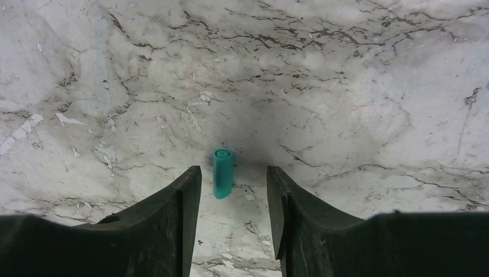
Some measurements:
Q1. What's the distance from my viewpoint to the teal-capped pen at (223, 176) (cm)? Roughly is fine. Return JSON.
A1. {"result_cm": 16}

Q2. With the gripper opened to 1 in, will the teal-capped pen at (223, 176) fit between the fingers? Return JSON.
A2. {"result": true}

